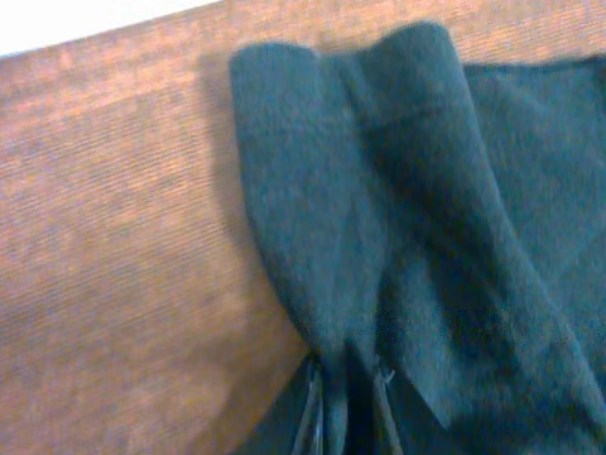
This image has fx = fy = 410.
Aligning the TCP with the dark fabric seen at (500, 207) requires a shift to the right.
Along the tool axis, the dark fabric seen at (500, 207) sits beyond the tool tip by 4 centimetres.
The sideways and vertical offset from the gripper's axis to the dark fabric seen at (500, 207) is 4 centimetres to the right and 3 centimetres up.
